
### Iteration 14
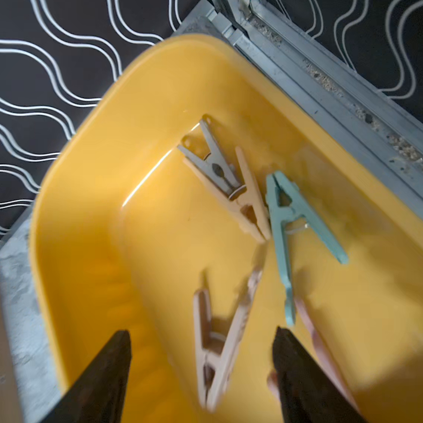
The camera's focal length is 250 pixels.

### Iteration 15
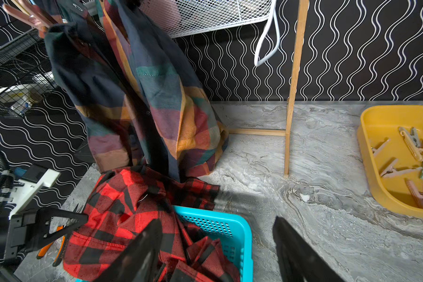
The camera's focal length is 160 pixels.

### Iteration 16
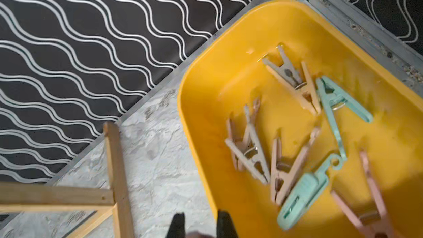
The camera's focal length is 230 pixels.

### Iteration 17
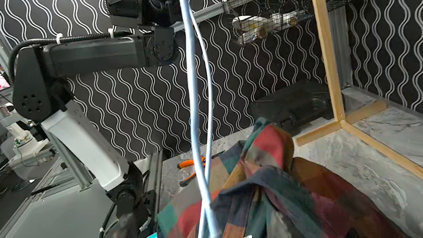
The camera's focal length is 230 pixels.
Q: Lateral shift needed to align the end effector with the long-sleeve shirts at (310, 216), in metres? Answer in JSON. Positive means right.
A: {"right_m": 0.103}
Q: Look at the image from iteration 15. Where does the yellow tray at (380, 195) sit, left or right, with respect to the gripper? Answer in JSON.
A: {"answer": "right"}
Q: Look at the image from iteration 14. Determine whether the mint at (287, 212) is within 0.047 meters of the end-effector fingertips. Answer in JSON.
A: {"answer": false}
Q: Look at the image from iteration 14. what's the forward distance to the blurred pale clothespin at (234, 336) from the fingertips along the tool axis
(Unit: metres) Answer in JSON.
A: {"answer_m": 0.033}
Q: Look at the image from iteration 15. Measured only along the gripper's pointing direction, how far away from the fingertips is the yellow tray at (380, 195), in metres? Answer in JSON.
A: {"answer_m": 0.181}
